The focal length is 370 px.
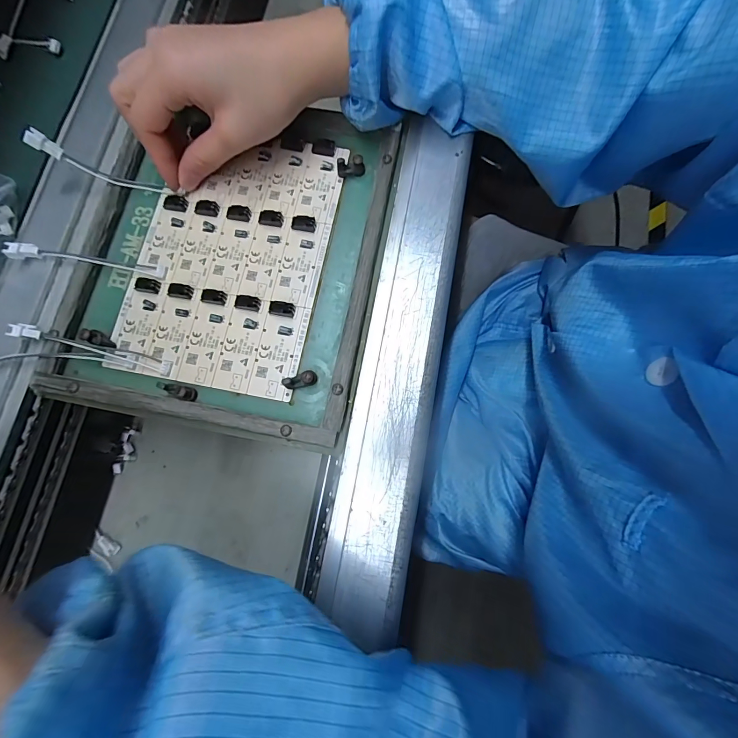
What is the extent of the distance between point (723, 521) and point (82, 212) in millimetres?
436

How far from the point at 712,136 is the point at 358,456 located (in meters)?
0.297

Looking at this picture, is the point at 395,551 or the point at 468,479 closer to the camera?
the point at 395,551

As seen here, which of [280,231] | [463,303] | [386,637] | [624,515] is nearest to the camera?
[386,637]

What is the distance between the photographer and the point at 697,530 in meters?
0.190

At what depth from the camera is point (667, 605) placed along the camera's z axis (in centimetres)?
18.6

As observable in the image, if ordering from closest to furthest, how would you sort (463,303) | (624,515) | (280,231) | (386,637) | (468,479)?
(386,637), (624,515), (280,231), (468,479), (463,303)

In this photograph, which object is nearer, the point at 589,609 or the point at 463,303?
the point at 589,609

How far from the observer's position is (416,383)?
229 mm

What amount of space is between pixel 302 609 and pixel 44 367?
22.4 cm

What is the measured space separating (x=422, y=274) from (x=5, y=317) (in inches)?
11.22

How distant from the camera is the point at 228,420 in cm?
22.7

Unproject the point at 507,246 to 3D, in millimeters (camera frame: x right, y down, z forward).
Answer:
(192, -170, 507)

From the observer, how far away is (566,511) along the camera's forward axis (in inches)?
10.76

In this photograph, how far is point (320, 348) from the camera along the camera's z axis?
0.246 metres

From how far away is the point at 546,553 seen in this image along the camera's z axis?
0.818 ft

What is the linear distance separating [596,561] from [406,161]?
0.984ft

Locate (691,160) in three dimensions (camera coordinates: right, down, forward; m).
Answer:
(0.219, -0.142, 0.248)

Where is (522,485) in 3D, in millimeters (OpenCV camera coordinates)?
(166, 126, 395)

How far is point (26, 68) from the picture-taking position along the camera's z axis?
0.294m

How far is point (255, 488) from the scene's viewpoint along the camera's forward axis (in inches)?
13.10

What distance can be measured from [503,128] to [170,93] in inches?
8.37

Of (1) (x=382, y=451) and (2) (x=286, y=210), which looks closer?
(1) (x=382, y=451)
